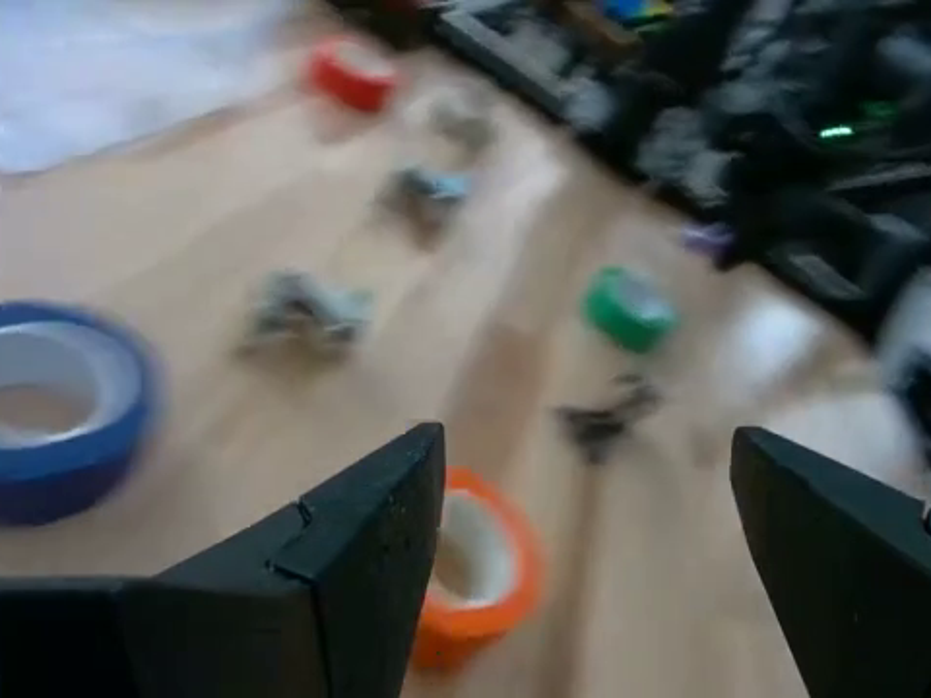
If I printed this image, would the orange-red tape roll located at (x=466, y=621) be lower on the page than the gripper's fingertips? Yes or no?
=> Yes.
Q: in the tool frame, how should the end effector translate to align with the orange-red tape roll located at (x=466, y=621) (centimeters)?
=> Correction is 3.2 cm to the left and 9.2 cm down.
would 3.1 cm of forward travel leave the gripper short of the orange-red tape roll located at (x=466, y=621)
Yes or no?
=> yes
